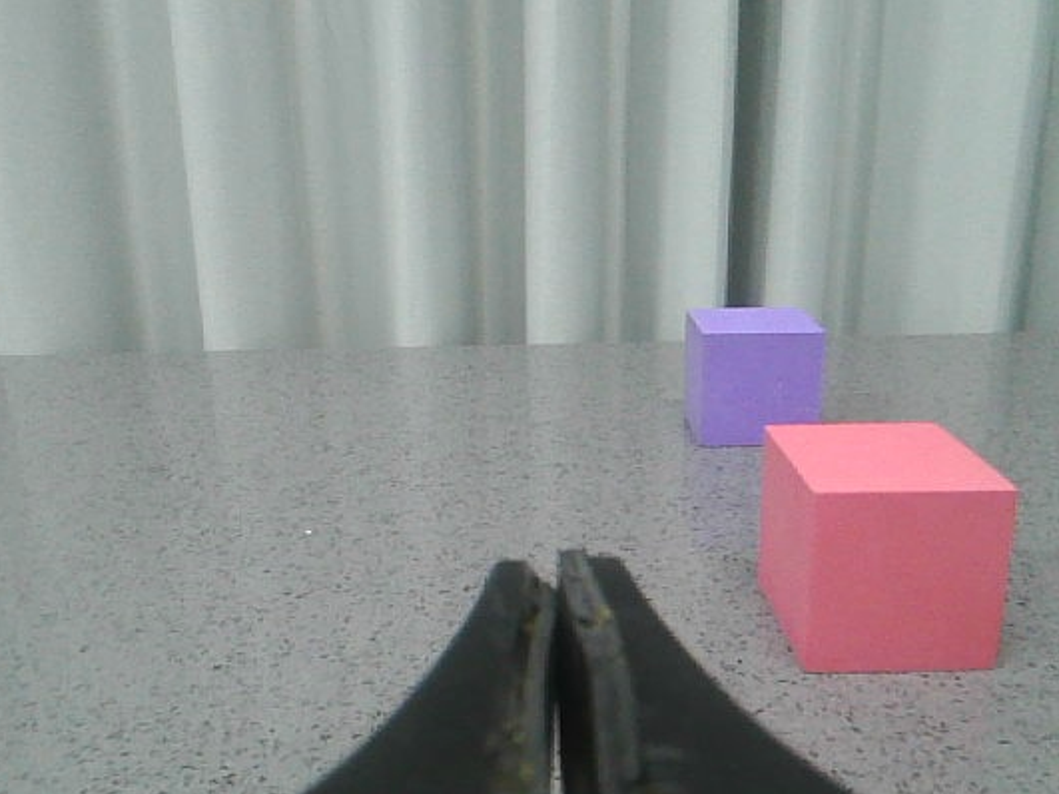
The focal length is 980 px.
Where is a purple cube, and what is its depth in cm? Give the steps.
Position in the image: (752, 360)
Edges: (687, 377), (820, 377)
Apparent span = 820 − 687 = 133 px
Real span ≈ 6.6 cm
Depth = focal length × real span / apparent span = 980 × 6.6 / 133 = 48.6 cm
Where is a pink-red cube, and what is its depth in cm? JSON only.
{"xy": [890, 523], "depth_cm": 28.7}
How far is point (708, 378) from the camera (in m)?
0.49
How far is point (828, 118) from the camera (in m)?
0.69
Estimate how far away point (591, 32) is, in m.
0.66
